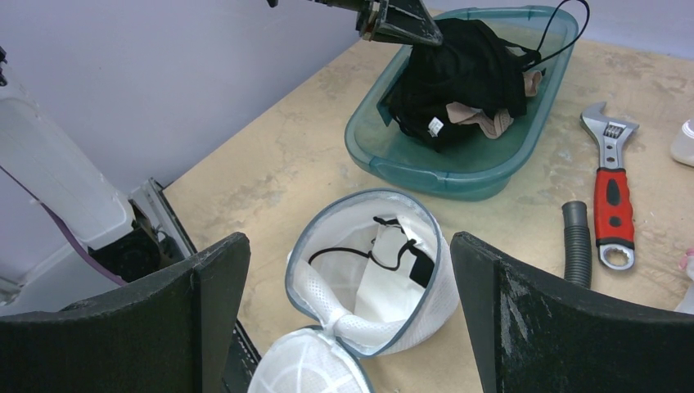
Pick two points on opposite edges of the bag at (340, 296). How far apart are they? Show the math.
Actual span ≈ 15.8 cm
Endpoints: (286, 280), (440, 327)
Span in the image = √((440 − 286)² + (327 − 280)²) = 161 px
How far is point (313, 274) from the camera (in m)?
0.369
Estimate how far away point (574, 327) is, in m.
0.067
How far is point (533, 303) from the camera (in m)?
0.083
